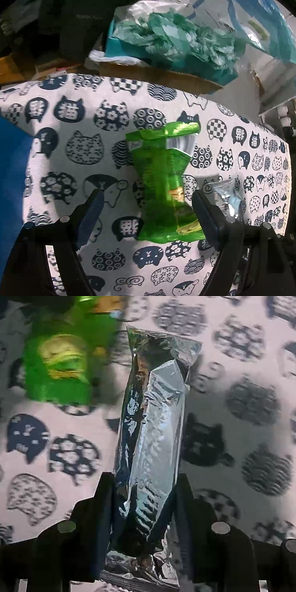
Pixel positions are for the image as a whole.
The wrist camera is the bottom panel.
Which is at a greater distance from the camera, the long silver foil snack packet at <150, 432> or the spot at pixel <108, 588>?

The more distant is the spot at pixel <108, 588>.

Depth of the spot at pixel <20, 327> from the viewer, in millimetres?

It's 188 millimetres away.

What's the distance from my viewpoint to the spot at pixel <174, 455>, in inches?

Estimated at 4.5 inches.

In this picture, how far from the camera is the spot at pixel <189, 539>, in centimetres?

About 7.8 centimetres from the camera.

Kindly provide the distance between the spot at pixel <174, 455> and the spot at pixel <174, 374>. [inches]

About 1.7 inches, straight-line.

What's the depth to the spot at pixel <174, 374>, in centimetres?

The depth is 12.4 centimetres.

